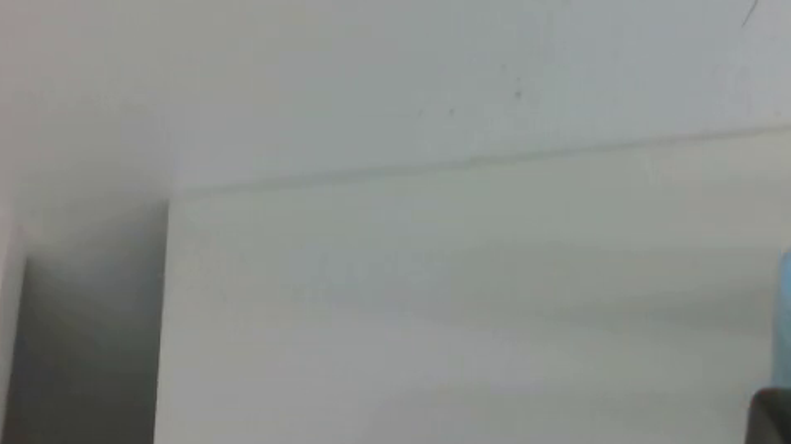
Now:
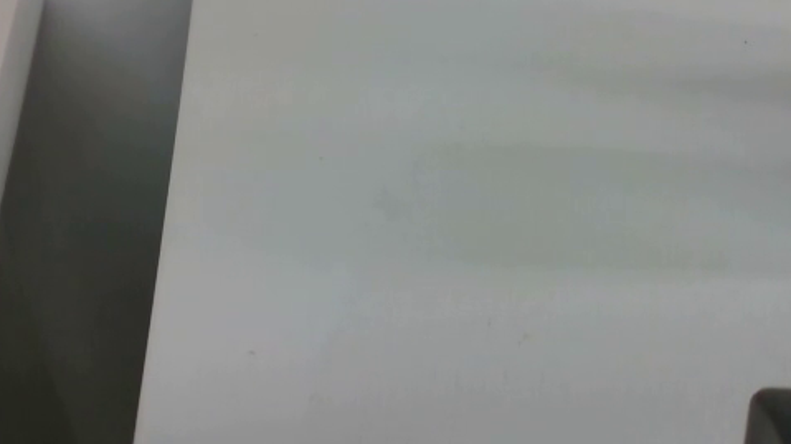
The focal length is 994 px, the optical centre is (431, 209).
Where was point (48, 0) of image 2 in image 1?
[30, 261]
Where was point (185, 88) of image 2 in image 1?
[163, 359]
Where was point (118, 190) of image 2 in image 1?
[100, 424]
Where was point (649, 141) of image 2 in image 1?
[591, 380]
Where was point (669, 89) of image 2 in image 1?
[606, 323]
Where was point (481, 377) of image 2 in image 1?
out of view
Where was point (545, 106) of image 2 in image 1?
[495, 350]
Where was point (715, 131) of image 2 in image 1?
[650, 364]
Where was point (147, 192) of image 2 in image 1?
[129, 423]
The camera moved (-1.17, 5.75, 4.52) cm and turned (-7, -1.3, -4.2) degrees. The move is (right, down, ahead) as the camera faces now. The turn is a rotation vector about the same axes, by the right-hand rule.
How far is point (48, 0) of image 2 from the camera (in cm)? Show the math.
Match in image 1: (30, 261)
Lens distortion: small
Corrected for the turn = (30, 261) rotated by (7, 1.3, 4.2) degrees = (57, 111)
Parallax in y = 111 - 0 = 111 px
Pixels from centre = 111 - 209 = -98 px
Depth = (focal length × move down - pixels from centre × move ahead) / parallax = (994 × 5.75 - (-98) × 4.52) / 111 = (5715.5 - (-442.96)) / 111 = 6158.46 / 111 = 55.5 cm
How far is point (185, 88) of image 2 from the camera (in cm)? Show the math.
Match in image 1: (163, 359)
Lens distortion: small
Corrected for the turn = (163, 359) rotated by (7, 1.3, 4.2) degrees = (184, 217)
Parallax in y = 217 - 88 = 129 px
Pixels from centre = 217 - 209 = 8 px
Depth = (focal length × move down - pixels from centre × move ahead) / parallax = (994 × 5.75 - 8 × 4.52) / 129 = (5715.5 - 36.16) / 129 = 5679.34 / 129 = 44.0 cm
